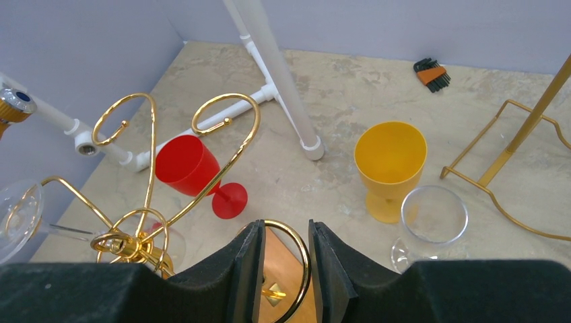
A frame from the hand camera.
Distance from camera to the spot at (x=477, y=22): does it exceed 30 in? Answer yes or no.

no

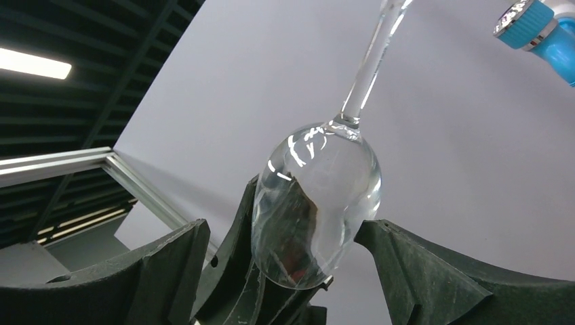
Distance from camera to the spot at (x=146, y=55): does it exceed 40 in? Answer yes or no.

yes

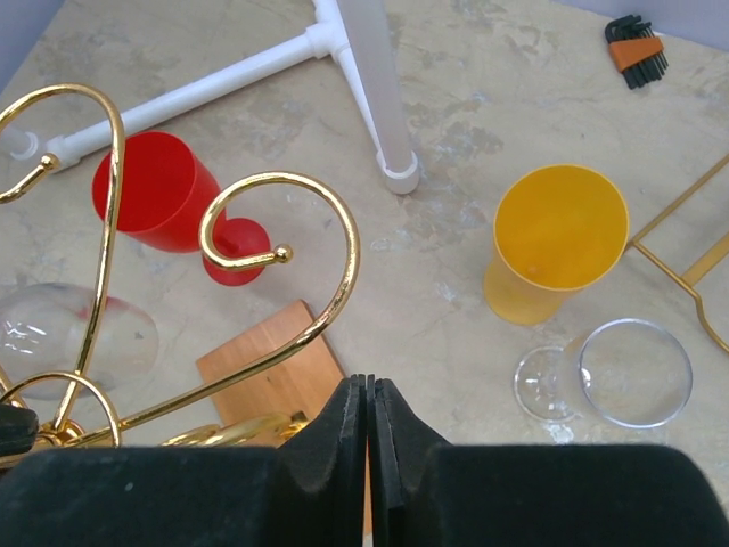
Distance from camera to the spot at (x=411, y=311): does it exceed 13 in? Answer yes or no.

yes

